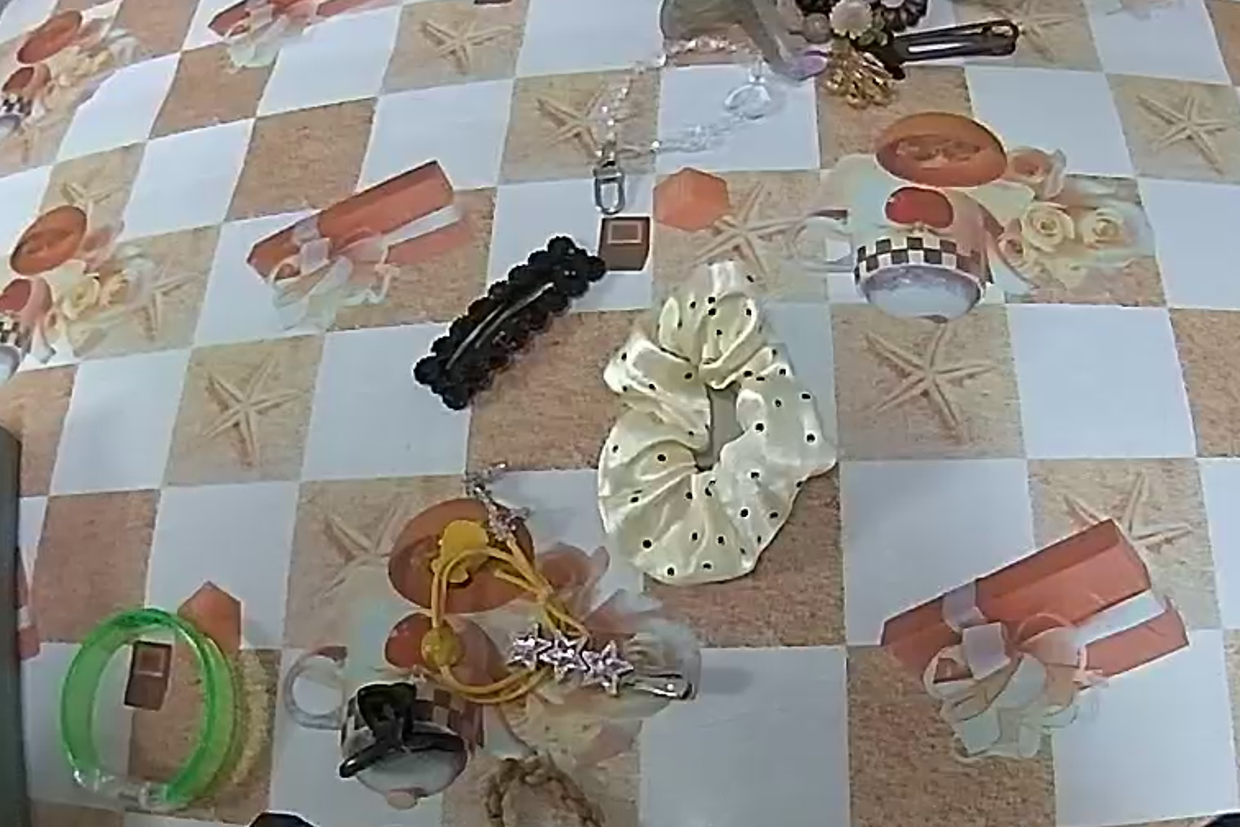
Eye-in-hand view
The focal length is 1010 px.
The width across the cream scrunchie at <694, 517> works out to 7 cm.
